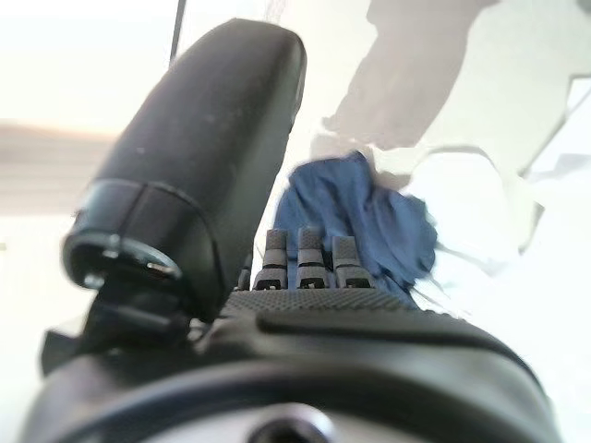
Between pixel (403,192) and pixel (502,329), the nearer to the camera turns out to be pixel (502,329).
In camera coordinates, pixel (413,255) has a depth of 0.30 m.
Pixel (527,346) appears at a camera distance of 0.25 m.
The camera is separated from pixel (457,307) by 0.30 m.
